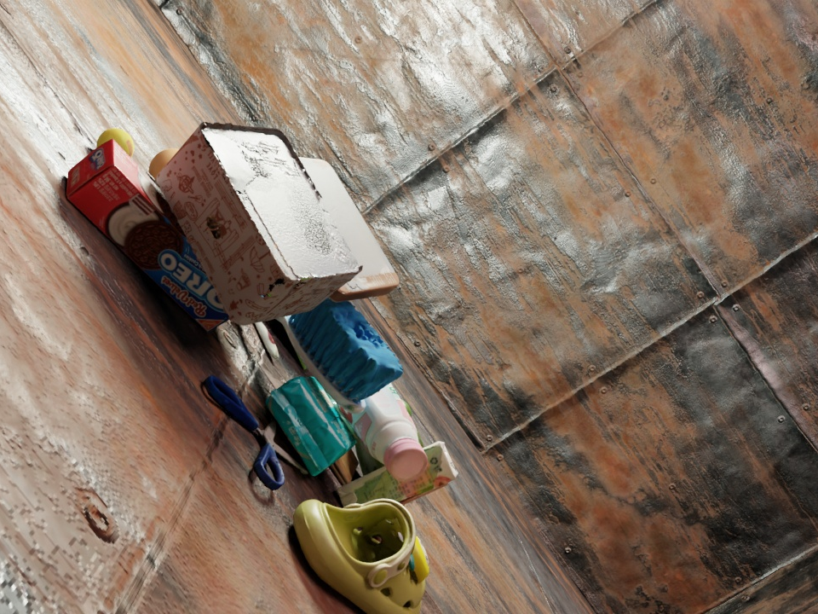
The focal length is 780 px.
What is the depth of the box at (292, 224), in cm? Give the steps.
Edge pixels: (206, 123), (306, 311)
True span ≈ 21.6 cm
Span in the image = √((306 - 206)² + (311 - 123)²) = 213 px
Distance from the camera = focal length · true span / span in the image = 780 · 21.6 / 213 = 79.1 cm
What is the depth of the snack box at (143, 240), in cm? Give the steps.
Edge pixels: (75, 164), (228, 318)
True span ≈ 20.8 cm
Span in the image = √((228 - 75)² + (318 - 164)²) = 217 px
Distance from the camera = focal length · true span / span in the image = 780 · 20.8 / 217 = 74.8 cm
